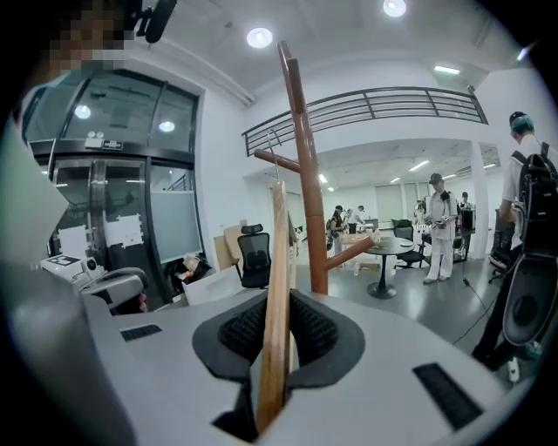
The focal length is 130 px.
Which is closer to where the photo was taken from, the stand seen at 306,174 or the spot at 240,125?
The stand seen at 306,174.
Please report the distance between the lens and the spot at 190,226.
2.46 meters.
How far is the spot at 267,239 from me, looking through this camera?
2.30 meters.
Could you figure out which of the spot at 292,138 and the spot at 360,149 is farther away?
The spot at 292,138.
